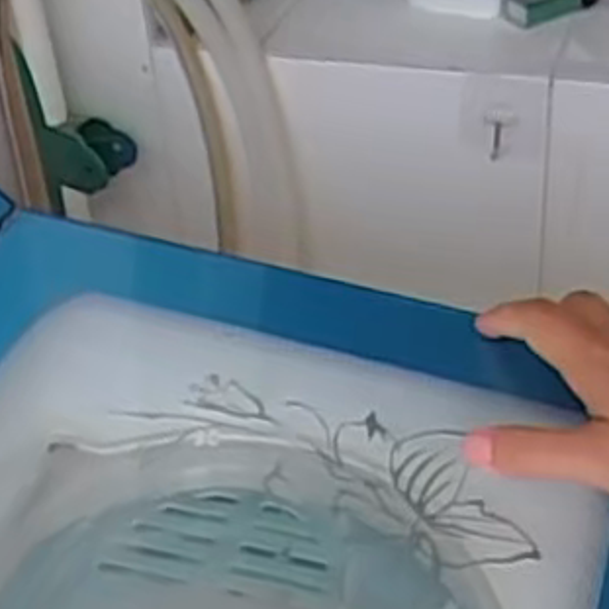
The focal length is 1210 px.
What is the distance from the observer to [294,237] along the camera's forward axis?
3.018 ft

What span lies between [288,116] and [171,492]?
0.351 m

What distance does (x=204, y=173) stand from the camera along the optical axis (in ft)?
2.952

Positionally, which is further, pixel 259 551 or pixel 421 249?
pixel 421 249

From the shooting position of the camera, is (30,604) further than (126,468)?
No

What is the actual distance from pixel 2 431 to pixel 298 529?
156 mm

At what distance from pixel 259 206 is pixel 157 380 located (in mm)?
352

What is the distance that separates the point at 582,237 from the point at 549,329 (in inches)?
13.54

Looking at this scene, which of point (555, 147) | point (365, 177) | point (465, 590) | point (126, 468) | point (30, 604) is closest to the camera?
point (465, 590)

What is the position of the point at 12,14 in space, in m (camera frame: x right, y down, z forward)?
(-0.196, -0.195, 0.804)

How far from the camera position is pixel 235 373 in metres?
0.552

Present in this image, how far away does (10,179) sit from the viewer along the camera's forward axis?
891mm

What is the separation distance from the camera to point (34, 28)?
814 millimetres

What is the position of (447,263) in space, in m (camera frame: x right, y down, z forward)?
(0.106, -0.031, 0.900)

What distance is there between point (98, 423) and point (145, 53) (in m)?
0.347

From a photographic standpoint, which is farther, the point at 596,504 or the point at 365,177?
the point at 365,177

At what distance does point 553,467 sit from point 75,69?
0.516 metres

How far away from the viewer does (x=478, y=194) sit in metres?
0.837

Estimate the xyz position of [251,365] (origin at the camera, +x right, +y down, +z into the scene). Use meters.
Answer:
(-0.024, 0.028, 0.554)

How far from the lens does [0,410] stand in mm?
587

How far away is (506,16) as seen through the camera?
0.831 m

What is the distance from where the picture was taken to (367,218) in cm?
89.2

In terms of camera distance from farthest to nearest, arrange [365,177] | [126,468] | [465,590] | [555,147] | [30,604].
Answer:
[365,177], [555,147], [126,468], [30,604], [465,590]
